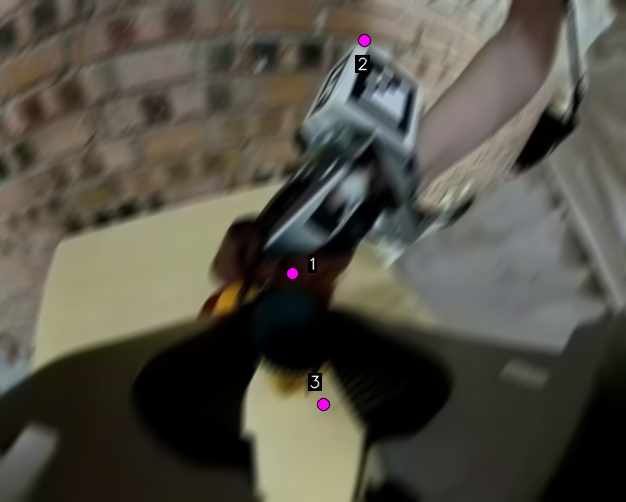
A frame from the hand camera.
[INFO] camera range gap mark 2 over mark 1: 12 centimeters
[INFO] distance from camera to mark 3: 23 centimeters
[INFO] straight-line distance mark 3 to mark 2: 55 centimeters
